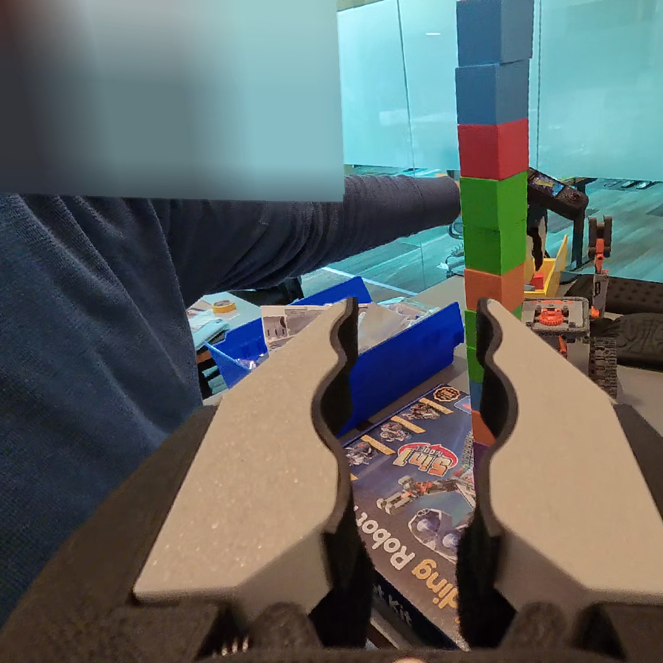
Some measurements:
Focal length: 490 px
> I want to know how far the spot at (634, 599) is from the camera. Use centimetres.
about 5.5 centimetres
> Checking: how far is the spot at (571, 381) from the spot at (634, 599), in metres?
about 0.045 metres
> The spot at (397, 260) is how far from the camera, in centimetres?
about 443.5 centimetres
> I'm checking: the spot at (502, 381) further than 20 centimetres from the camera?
no
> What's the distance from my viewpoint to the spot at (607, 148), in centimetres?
about 218.4 centimetres
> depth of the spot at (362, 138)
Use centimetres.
about 353.5 centimetres
